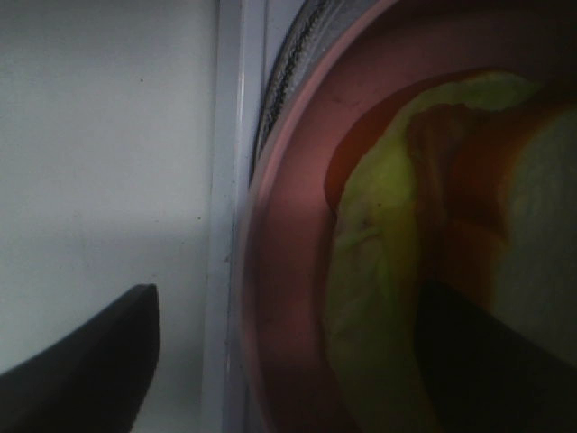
the spot at pixel <163, 412> z distance from camera - 0.200 m.
camera range to the spot at pixel <560, 142> - 0.137 m.
the spot at pixel <272, 362> z-depth - 0.132 m.
farther item, the spot at pixel <454, 82> vs the spot at pixel <200, 350> - The spot at pixel <200, 350>.
the spot at pixel <106, 255> depth value - 0.187 m.
